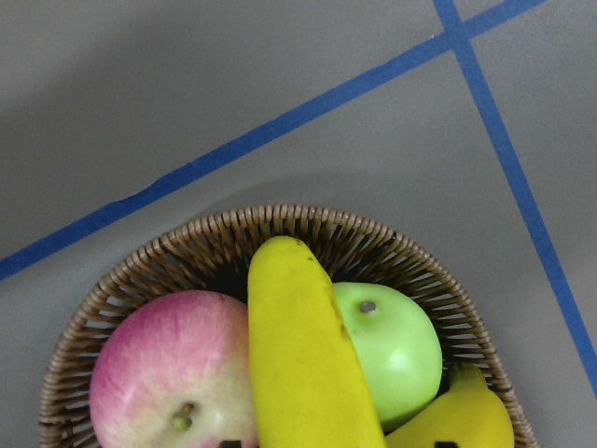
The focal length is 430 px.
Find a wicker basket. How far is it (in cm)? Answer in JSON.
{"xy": [203, 254], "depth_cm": 20.7}
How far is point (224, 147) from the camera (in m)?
0.23
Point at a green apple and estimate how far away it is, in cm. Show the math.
Position in the image: (393, 333)
Opposite edges: (374, 284), (420, 410)
Size in the image = sqrt((420 - 374)**2 + (410 - 284)**2) = 134 px
Real size ~ 5.5 cm
Distance = focal length * real size / size in the image = 430 * 5.5 / 134 = 17.6 cm
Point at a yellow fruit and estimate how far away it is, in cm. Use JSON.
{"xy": [312, 396], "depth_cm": 13.3}
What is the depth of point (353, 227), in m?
0.20
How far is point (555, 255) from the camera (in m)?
0.26
